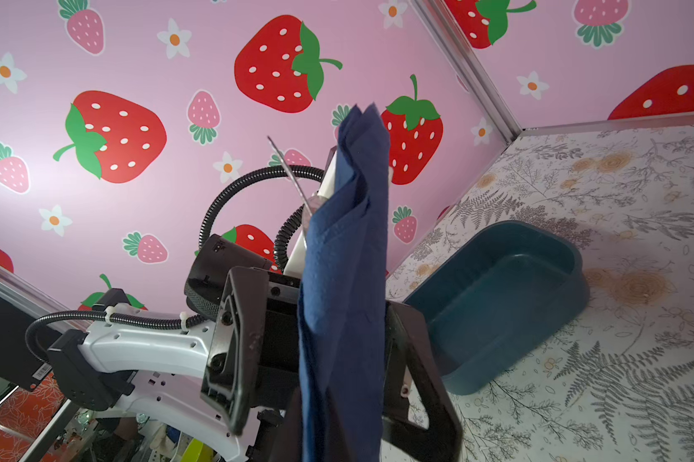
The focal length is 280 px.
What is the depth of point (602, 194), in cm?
41.5
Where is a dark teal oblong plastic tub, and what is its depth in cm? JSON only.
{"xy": [508, 289], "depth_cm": 42.8}
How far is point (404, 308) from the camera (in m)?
0.159
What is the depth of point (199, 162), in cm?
62.3
